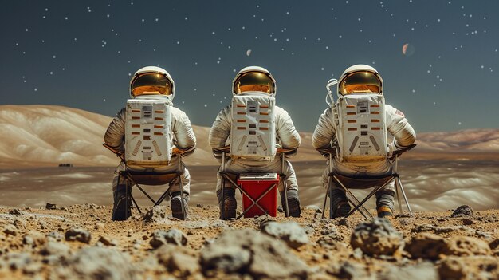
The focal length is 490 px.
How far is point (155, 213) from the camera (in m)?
4.477
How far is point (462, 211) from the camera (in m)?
5.664
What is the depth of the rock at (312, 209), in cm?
741.0
